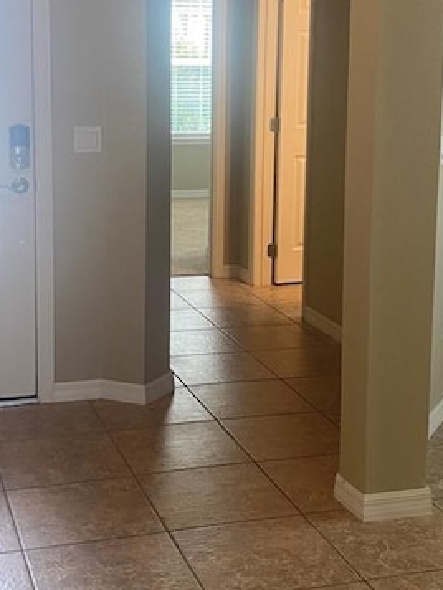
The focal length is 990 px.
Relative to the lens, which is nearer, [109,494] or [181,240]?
[109,494]

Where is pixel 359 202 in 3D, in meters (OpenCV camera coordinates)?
(0.43, -0.29, 3.07)

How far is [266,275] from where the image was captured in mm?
6397

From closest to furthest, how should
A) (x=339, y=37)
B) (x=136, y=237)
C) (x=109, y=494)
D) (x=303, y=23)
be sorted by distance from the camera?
1. (x=109, y=494)
2. (x=136, y=237)
3. (x=339, y=37)
4. (x=303, y=23)

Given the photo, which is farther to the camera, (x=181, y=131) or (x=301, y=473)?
(x=181, y=131)

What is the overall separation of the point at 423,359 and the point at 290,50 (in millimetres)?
3257

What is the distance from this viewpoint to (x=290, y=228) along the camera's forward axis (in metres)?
6.37

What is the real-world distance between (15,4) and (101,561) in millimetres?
2130

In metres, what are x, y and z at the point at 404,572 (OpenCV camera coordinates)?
(0.52, 0.79, 2.95)

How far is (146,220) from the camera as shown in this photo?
4079 mm

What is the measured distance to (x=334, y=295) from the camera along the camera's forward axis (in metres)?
5.21

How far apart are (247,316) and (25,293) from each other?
1.85 metres

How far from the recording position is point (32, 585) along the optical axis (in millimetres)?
2834

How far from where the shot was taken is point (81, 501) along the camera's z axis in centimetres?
334

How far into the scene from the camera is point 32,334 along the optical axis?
413 cm

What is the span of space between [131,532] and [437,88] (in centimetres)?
165

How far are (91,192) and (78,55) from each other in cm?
57

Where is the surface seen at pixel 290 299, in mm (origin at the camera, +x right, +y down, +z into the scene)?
(414, 23, 6084)

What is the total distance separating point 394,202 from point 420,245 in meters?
0.18

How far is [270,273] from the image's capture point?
252 inches

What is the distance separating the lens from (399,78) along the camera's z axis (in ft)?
9.64

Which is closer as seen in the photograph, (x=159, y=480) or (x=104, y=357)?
(x=159, y=480)

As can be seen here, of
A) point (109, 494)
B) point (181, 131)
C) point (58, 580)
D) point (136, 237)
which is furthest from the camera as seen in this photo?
point (181, 131)
